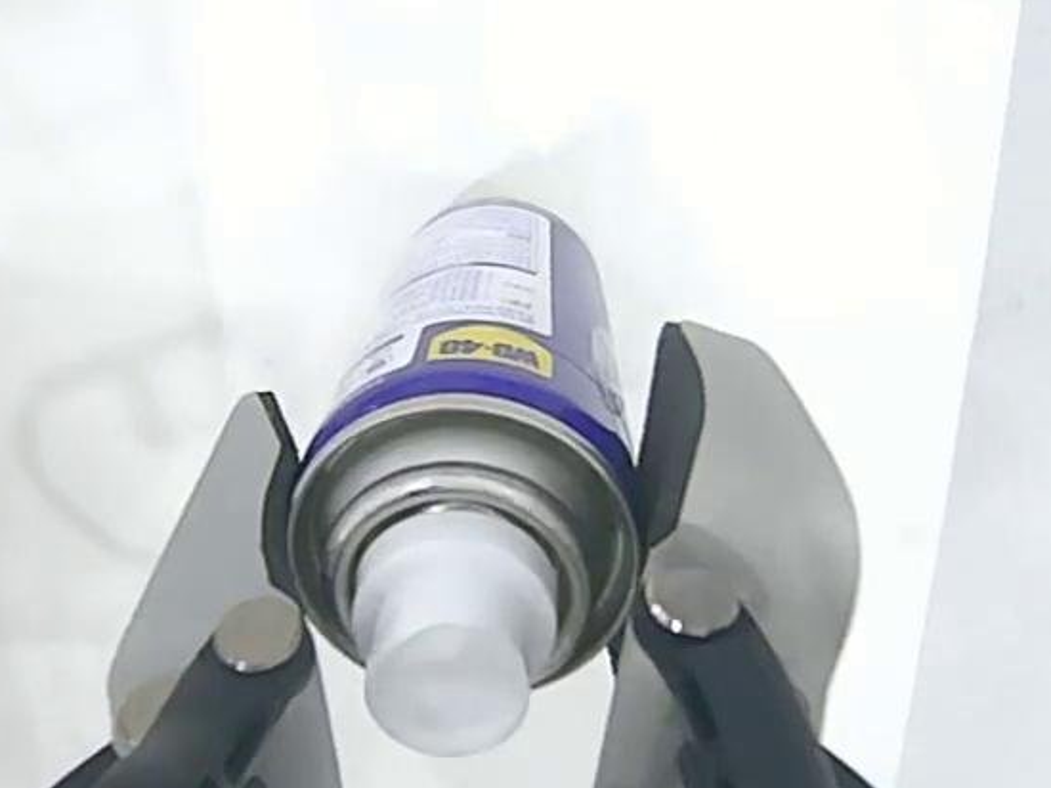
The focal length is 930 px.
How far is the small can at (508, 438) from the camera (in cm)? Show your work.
True size ≈ 3.4 cm
Edges: (329, 412), (631, 457)
Size in the image = sqrt((631 - 329)^2 + (457 - 412)^2) = 305 px
Distance from the camera = focal length * true size / size in the image = 930 * 3.4 / 305 = 10.4 cm
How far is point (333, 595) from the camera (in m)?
0.102
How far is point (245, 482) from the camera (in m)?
0.106
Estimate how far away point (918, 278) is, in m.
0.199
